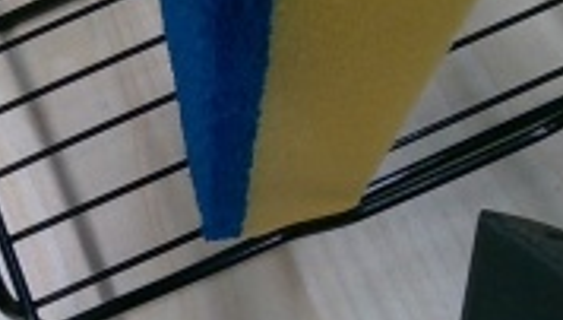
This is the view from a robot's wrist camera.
quick q: the spot at pixel (279,163) under 2 inches from the cam? True or false?
false
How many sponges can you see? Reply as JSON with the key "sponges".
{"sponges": 1}
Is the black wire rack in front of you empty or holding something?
Holding something
Guess how far the yellow-and-blue rectangular sponge at (340,7) is from the lens. No need to be exact.
3 inches
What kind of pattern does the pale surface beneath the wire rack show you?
Wood grain
